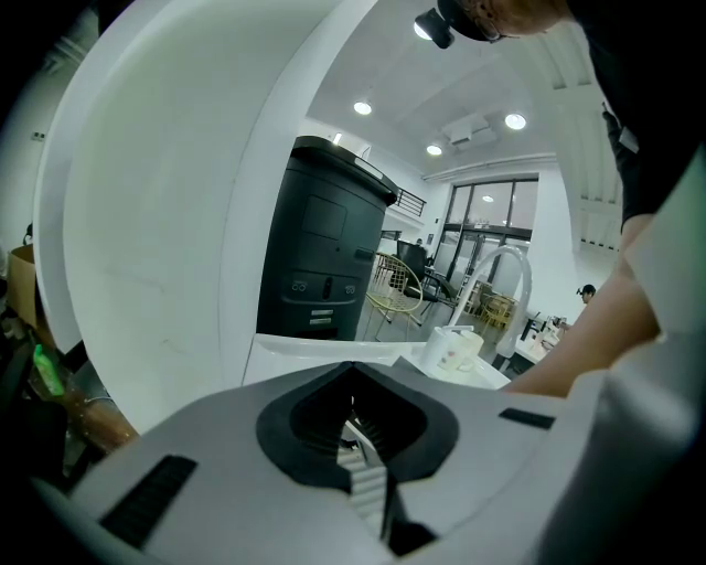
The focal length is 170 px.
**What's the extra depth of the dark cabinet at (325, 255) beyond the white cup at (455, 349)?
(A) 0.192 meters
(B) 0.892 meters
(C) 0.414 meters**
A

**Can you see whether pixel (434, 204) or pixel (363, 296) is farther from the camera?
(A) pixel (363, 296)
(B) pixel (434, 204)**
B

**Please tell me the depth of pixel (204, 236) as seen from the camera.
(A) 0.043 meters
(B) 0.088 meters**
B

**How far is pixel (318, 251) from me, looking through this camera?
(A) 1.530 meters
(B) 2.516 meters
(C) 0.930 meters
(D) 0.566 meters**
D

